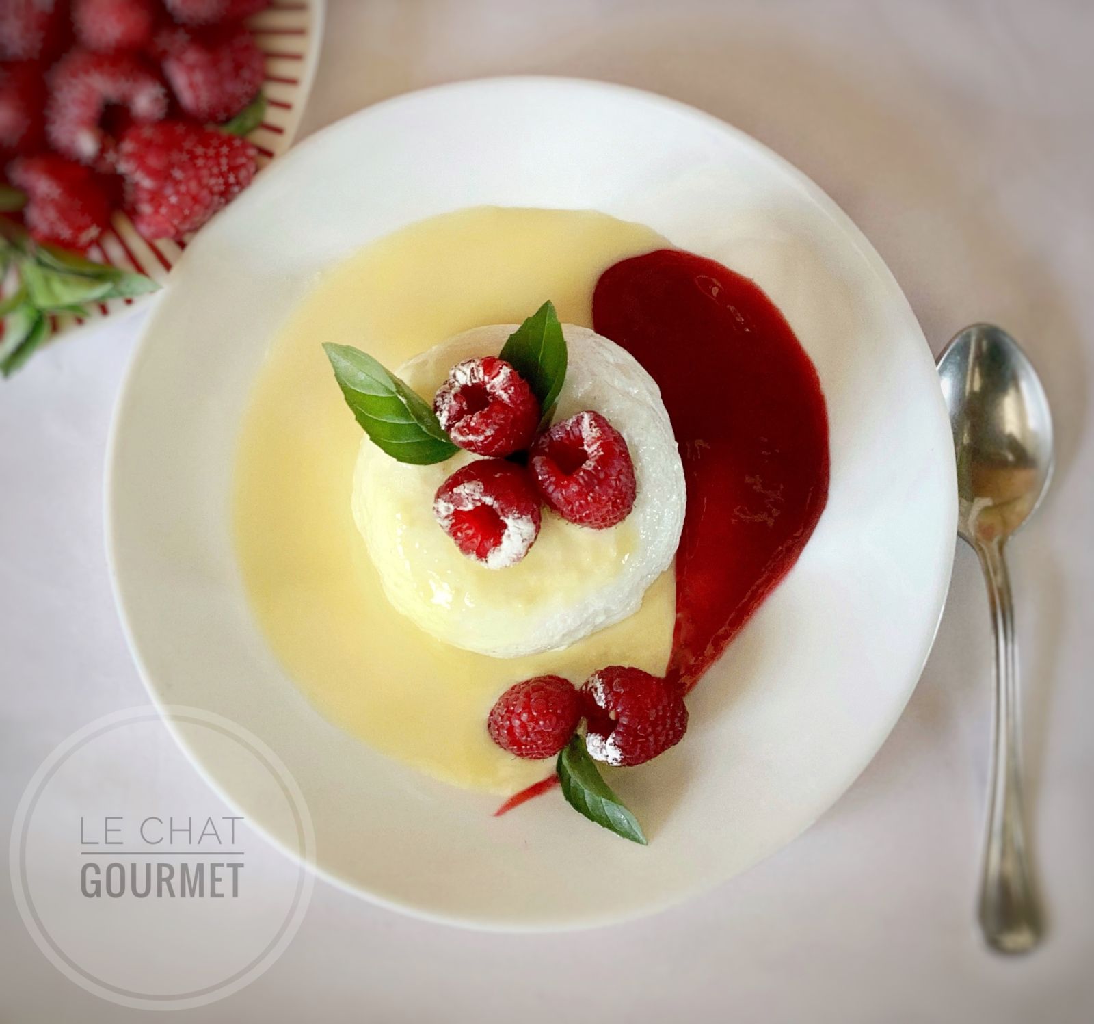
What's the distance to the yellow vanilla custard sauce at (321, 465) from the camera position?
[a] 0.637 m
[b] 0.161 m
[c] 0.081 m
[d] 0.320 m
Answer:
d
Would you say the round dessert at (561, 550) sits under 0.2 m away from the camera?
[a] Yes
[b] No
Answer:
b
